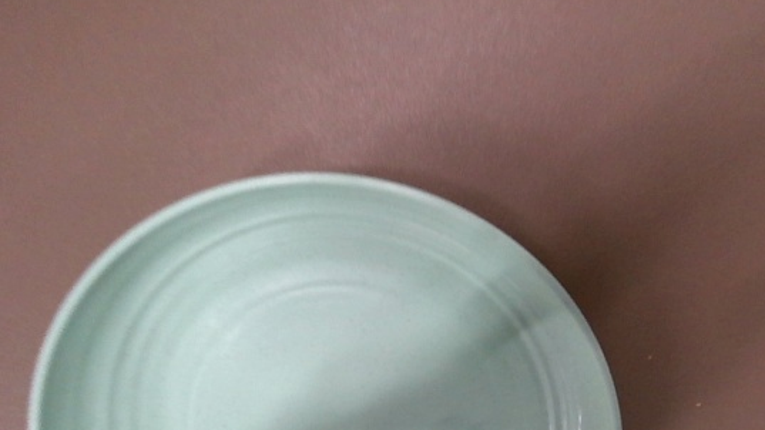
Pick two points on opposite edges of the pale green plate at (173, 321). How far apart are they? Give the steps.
Actual span ≈ 18.9 cm
Opposite edges: (30, 404), (617, 404)
Apparent span = 617 - 30 = 587 px
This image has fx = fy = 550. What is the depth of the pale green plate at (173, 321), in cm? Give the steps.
Distance = focal length · actual span / apparent span = 550 · 18.9 / 587 = 17.7 cm
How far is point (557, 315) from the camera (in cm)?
17.8
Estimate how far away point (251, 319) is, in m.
0.194
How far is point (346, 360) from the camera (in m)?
0.198
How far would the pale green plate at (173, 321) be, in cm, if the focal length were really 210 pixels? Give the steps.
Distance = focal length · actual span / apparent span = 210 · 18.9 / 587 = 6.8 cm
